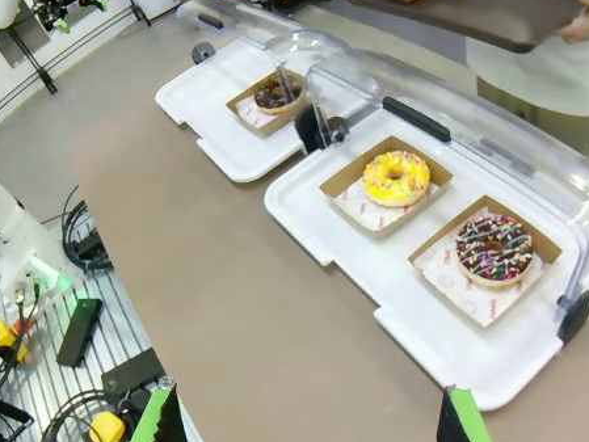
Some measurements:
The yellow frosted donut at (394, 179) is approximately 9.1 centimetres in width.
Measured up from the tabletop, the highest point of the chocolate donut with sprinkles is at 4.5 centimetres.
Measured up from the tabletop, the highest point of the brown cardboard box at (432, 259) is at 3.4 centimetres.
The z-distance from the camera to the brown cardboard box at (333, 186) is 67.5 centimetres.
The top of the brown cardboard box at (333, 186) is 3.4 centimetres above the tabletop.
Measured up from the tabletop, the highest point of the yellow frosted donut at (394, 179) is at 3.9 centimetres.
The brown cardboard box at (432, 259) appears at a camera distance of 55.6 centimetres.
